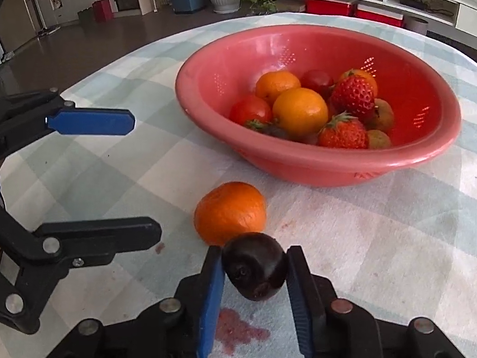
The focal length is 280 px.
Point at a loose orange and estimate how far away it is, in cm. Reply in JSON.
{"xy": [230, 212], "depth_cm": 14.2}
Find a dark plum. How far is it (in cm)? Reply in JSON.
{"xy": [253, 270], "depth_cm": 10.6}
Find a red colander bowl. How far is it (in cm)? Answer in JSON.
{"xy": [434, 146], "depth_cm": 11.3}
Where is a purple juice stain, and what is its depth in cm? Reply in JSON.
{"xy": [239, 331], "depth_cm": 12.3}
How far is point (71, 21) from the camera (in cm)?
335.5
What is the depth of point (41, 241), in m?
0.081
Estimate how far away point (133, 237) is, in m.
0.114
